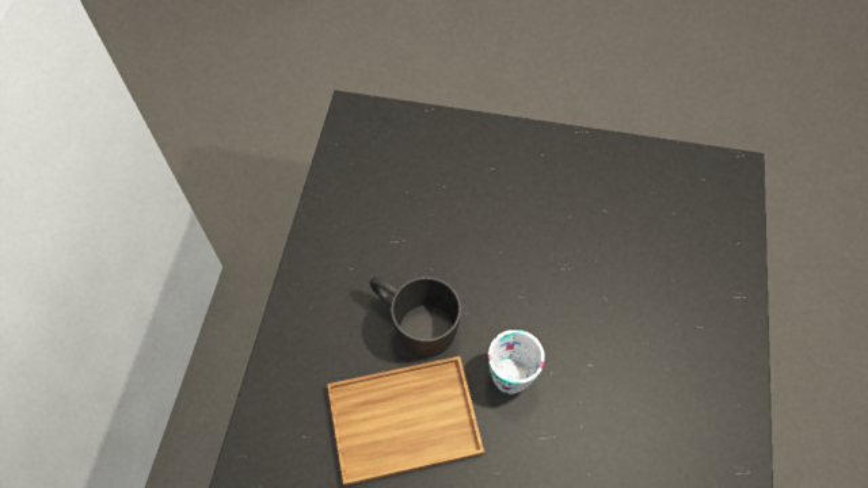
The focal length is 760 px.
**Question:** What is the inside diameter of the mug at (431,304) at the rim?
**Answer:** approximately 71 mm

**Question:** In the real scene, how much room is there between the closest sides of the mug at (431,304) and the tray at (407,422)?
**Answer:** approximately 8 mm

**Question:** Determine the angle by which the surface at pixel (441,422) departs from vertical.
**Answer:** approximately 90 degrees

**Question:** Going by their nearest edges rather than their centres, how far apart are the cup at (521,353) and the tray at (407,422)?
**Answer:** approximately 29 mm

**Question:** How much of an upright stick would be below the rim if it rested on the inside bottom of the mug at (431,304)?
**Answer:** approximately 62 mm

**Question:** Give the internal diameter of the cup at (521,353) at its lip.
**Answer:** approximately 53 mm

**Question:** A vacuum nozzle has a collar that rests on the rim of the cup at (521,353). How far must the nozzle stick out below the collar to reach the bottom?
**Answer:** approximately 61 mm

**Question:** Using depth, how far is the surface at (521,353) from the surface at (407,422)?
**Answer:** approximately 146 mm

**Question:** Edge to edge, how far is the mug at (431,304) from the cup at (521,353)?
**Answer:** approximately 43 mm

